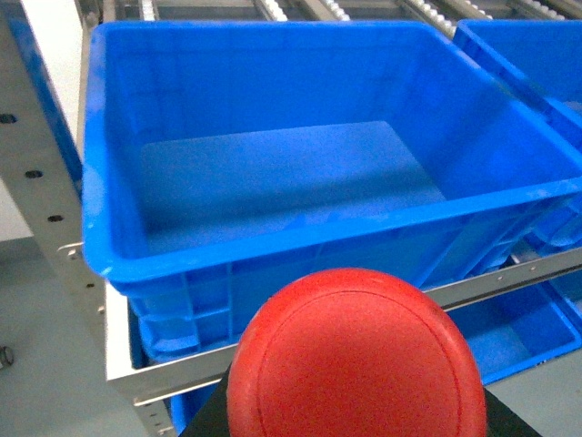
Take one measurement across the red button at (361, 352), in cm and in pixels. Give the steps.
Physical size: about 4.4 cm
Endpoints: (235, 352), (471, 352)
Apparent size = 471 - 235 = 236 px
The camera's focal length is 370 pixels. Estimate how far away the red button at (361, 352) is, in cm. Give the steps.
Distance = focal length * physical size / apparent size = 370 * 4.4 / 236 = 6.9 cm
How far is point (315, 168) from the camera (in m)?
0.530
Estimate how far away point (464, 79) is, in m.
0.467
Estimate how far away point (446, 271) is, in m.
0.409
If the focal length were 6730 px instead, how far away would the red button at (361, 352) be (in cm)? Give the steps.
Distance = focal length * physical size / apparent size = 6730 * 4.4 / 236 = 125.5 cm
